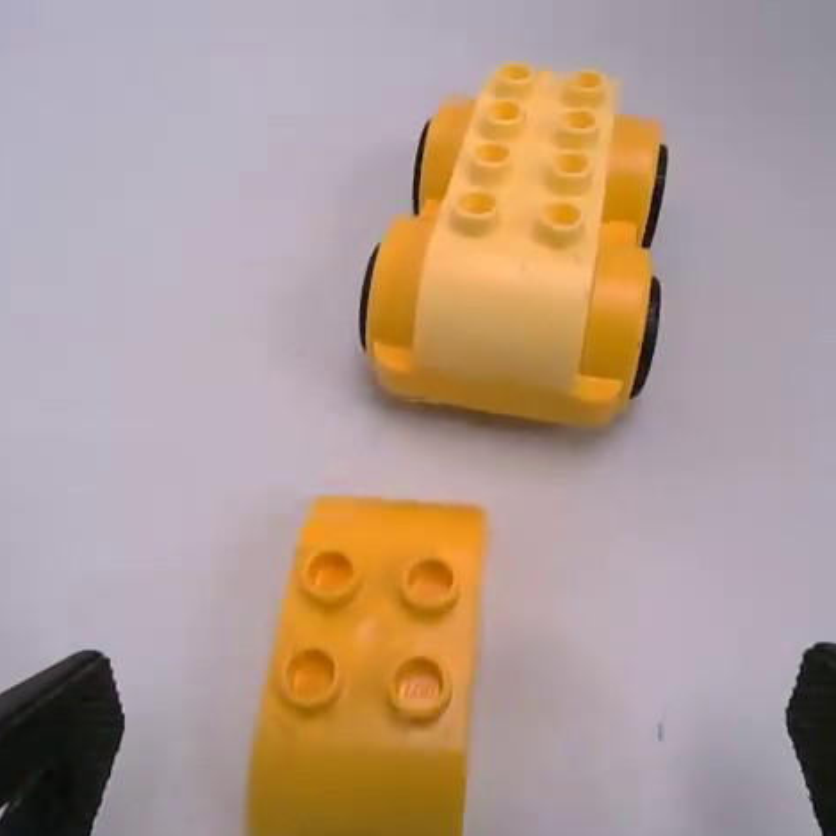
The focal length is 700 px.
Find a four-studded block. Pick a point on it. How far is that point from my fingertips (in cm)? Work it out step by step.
Where the fingertips would meet: at (457, 687), depth ~ 9.5 cm
Four-studded block: at (371, 685), depth ~ 10.1 cm
Forward = object depth - fingertip depth = 10.1 - 9.5 = 0.6 cm
Right of the fingertips ~ -1.2 cm
Down from the fingertips ~ 0.2 cm
Total distance = sqrt(forward**2 + right**2 + down**2) = sqrt(0.6**2 + (-1.2)**2 + 0.2**2) = 1.4 cm
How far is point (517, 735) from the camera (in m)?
0.12
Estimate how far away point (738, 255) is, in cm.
19.1
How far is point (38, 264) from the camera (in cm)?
18.4
